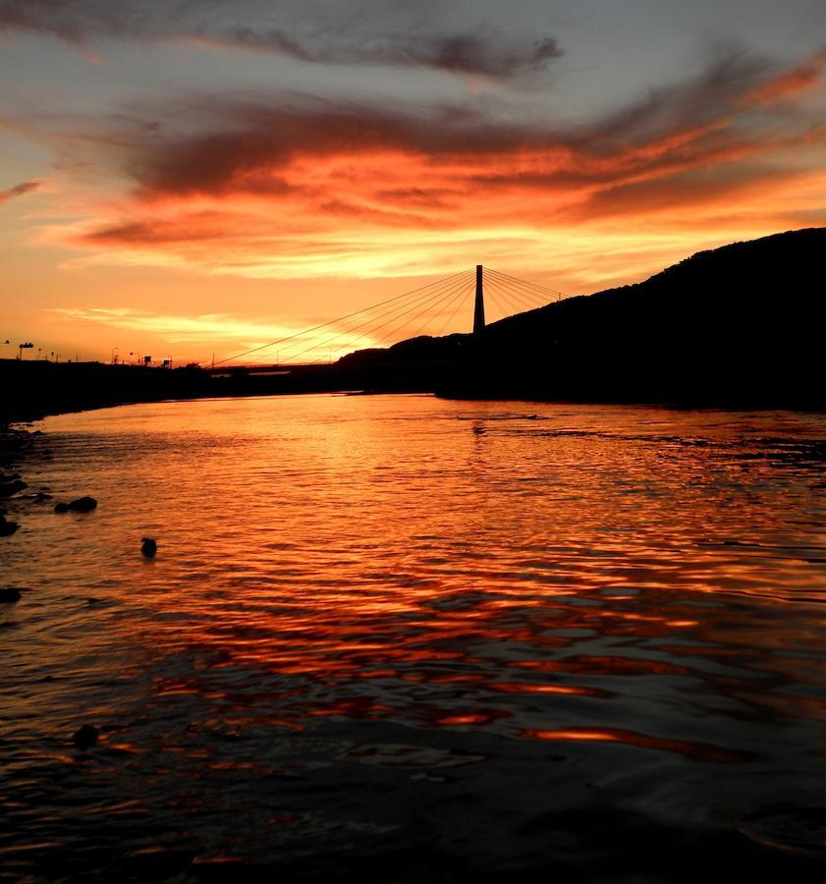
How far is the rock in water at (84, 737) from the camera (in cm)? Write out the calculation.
Edge pixels: (72, 736), (100, 736)
Actual size ≈ 18.1 cm
Apparent size = 100 - 72 = 28 px
Focal length ≈ 790 px
Depth = focal length × actual size / apparent size = 790 × 18.1 / 28 = 510.7 cm
